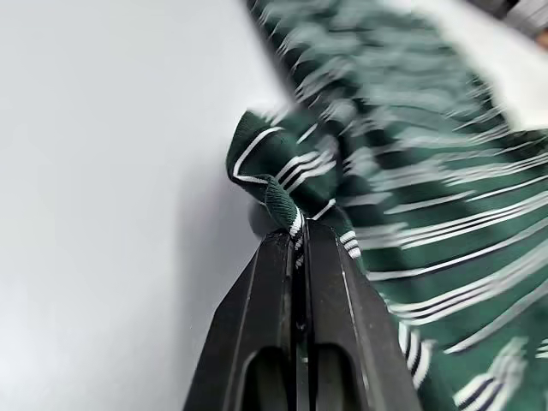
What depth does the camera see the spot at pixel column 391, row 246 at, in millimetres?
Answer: About 126 mm from the camera.
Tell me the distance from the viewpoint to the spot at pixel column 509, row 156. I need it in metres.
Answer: 0.231 m from the camera.
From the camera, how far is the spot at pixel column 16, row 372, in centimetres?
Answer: That's 7.2 cm.
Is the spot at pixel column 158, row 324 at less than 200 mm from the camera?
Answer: Yes
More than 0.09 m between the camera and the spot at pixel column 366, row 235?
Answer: Yes
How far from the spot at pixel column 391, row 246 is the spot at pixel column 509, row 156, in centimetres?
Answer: Best guess: 19.6 cm.
